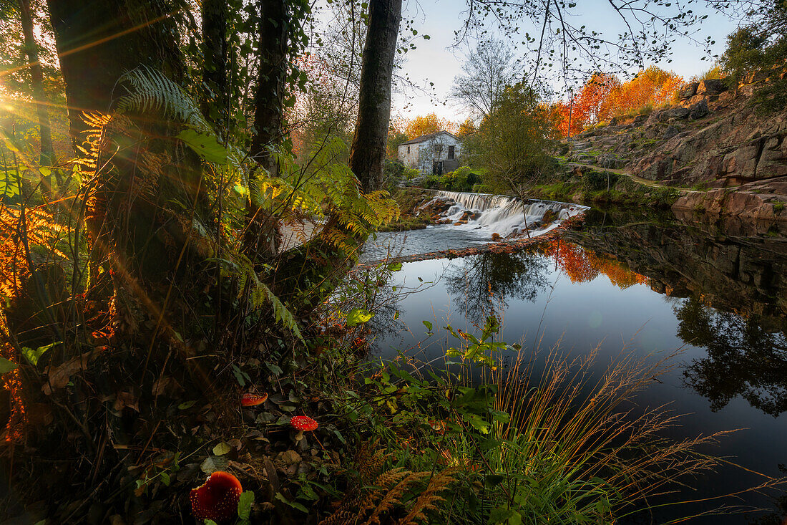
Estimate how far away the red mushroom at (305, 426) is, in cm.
146.7
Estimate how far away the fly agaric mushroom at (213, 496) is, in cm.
99.9
